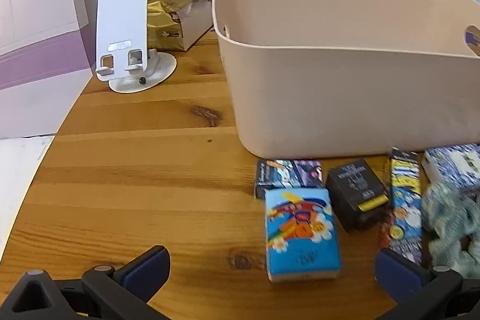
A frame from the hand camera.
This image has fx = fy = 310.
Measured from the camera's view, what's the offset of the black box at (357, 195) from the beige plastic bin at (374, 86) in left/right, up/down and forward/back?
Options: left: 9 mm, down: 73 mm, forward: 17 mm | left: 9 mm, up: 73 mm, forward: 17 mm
left: 9 mm, down: 73 mm, forward: 17 mm

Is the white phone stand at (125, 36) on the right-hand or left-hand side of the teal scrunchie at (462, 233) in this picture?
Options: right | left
left

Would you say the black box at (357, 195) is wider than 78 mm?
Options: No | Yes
No

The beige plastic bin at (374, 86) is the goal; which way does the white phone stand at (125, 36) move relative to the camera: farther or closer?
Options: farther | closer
closer

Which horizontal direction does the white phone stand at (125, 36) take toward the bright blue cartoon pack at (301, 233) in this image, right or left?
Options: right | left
right

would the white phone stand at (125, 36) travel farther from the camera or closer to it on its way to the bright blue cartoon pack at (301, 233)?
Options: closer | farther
closer

